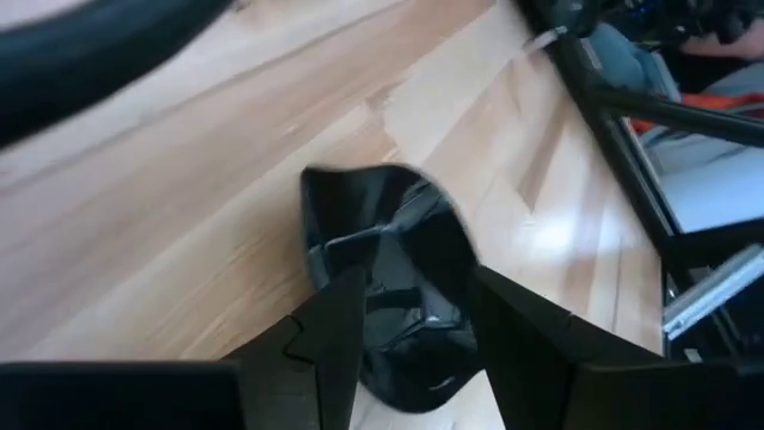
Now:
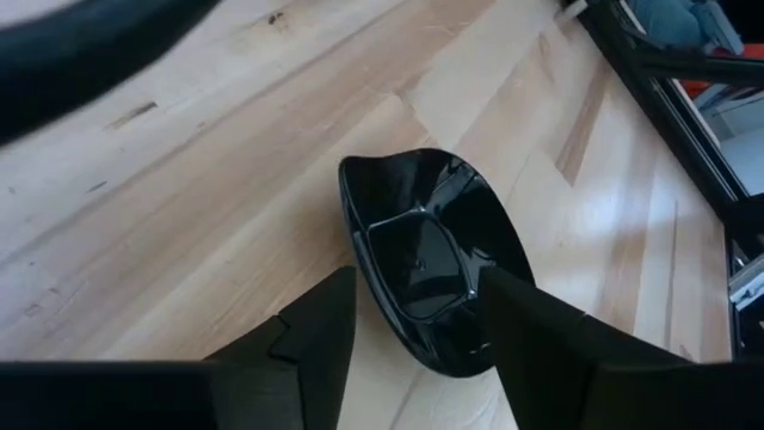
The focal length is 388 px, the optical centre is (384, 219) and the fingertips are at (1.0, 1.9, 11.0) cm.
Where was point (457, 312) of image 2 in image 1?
[414, 340]
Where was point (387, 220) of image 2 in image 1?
[347, 236]
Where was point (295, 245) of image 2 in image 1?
[244, 258]
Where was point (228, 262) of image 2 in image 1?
[164, 273]
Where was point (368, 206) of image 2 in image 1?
[328, 220]
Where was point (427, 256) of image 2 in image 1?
[387, 279]
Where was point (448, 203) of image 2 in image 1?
[412, 224]
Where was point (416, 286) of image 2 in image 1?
[373, 310]
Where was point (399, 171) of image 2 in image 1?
[364, 186]
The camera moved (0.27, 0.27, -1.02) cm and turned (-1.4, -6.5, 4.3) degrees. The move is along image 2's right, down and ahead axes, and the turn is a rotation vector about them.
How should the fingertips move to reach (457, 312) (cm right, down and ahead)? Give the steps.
Match in image 1: (414, 340)
Lens distortion: small
Without the rotation = (414, 340) rotated by (1.4, 6.5, -4.3) degrees = (467, 327)
Shift in y = 327 − 312 = 15 px
Pixels from centre = 327 − 219 = 108 px
Depth = (focal length × move down − pixels from centre × move ahead) / shift = (388 × 0.27 − 108 × (-1.02)) / 15 = (104.76 − (-110.16)) / 15 = 214.92 / 15 = 14.3 cm
Right of the camera = (x − centre x) × depth / focal length = (457 − 384) × 14.3 / 388 = 2.7 cm
Down from the camera = (y − centre y) × depth / focal length = (312 − 219) × 14.3 / 388 = 3.4 cm
From the fingertips = (right, down, depth) − fingertips = (2.7, 3.4, 14.3) − (1.0, 1.9, 11.0) = (1.7, 1.5, 3.3) cm
Between the fingers? no
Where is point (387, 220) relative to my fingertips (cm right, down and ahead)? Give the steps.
Match in image 1: (347, 236)
Lens distortion: small
Without the rotation = (347, 236) rotated by (1.4, 6.5, -4.3) degrees = (392, 228)
Shift in y = 228 − 220 = 8 px, too small to triangulate
Depth by eye ≈ 15.4 cm
Right of the camera = (x − centre x) × depth / focal length = (387 − 384) × 15.4 / 388 = 0.1 cm
Down from the camera = (y − centre y) × depth / focal length = (220 − 219) × 15.4 / 388 = 0.0 cm
From the fingertips = (right, down, depth) − fingertips = (0.1, 0.0, 15.4) − (1.0, 1.9, 11.0) = (-0.9, -1.9, 4.4) cm
Between the fingers? no
